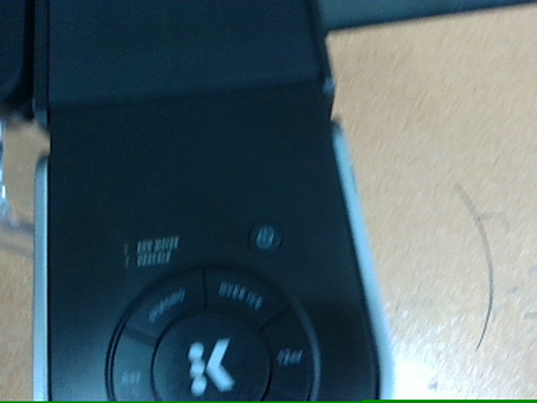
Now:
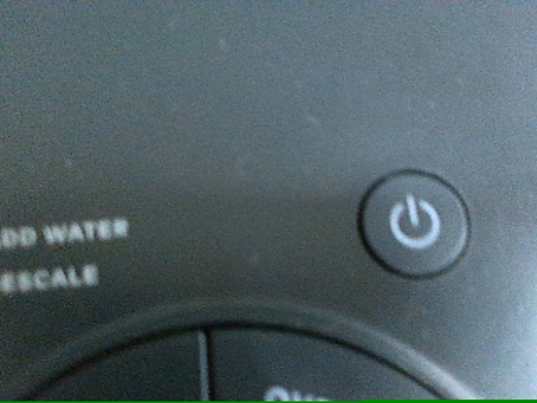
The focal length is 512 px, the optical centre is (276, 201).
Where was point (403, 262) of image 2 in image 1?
[262, 250]
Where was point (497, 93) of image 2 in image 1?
[296, 195]
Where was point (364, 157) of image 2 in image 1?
[252, 218]
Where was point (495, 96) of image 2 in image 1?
[296, 196]
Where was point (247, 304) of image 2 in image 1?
[214, 264]
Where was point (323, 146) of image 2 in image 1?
[239, 215]
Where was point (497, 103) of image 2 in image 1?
[296, 198]
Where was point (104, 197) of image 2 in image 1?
[172, 233]
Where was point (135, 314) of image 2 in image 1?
[181, 267]
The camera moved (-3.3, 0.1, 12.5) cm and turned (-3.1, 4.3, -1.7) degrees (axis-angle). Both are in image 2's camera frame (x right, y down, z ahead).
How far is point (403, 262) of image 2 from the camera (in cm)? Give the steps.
Same point in image 1: (262, 250)
Lens distortion: small
Corrected for the turn = (262, 250) rotated by (3.1, -4.3, 1.7) degrees = (222, 221)
Parallax in x = 222 − 403 = -181 px
Pixels from centre = 222 − 276 = -54 px
Depth = (focal length × move right − pixels from centre × move ahead) ÷ parallax = (512 × (-3.3) − (-54) × 12.5) ÷ (-181) = (-1689.6 − (-675)) ÷ (-181) = -1014.6 ÷ (-181) = 5.6 cm
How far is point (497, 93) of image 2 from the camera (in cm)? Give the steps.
Same point in image 1: (296, 195)
Lens distortion: small
Corrected for the turn = (296, 195) rotated by (3.1, -4.3, 1.7) degrees = (258, 167)
Parallax in x = 258 − 497 = -239 px
Pixels from centre = 258 − 276 = -18 px
Depth = (focal length × move right − pixels from centre × move ahead) ÷ parallax = (512 × (-3.3) − (-18) × 12.5) ÷ (-239) = (-1689.6 − (-225)) ÷ (-239) = -1464.6 ÷ (-239) = 6.1 cm
